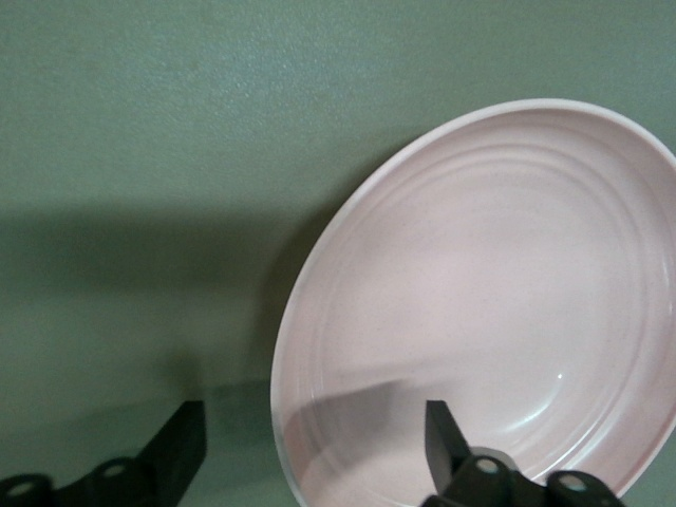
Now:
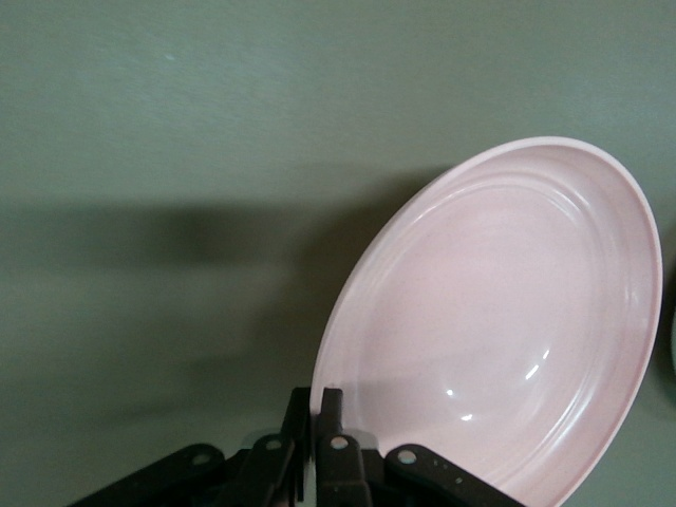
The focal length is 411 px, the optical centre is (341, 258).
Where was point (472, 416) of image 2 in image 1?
out of view
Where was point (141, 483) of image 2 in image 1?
on the gripper
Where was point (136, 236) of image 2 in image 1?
out of view
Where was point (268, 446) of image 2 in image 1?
on the gripper
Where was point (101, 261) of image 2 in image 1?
out of view
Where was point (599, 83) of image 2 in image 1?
out of view
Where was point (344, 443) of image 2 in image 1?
on the gripper
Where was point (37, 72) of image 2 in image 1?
out of view
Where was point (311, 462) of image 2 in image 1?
on the gripper
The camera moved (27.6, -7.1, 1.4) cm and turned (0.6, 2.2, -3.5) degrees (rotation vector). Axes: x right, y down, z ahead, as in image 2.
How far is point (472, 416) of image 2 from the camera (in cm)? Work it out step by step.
In image 1: out of view, so can't triangulate
Estimated depth: about 19.2 cm
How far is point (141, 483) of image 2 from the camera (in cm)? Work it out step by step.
In image 1: it moves with the camera, so can't triangulate
Estimated depth: about 9.9 cm
